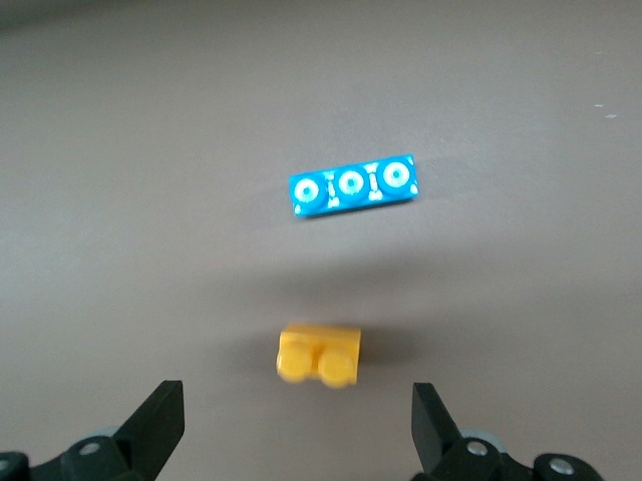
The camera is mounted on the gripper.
Would the block seen at (322,353) have a bigger row number than the blue three-stud brick seen at (384,180) in an image array where row 0 is the top? -> yes
Sweeping a ruler's edge top-to-bottom across the picture, which object does it meet first, the blue three-stud brick seen at (384,180) or the block seen at (322,353)? -> the blue three-stud brick
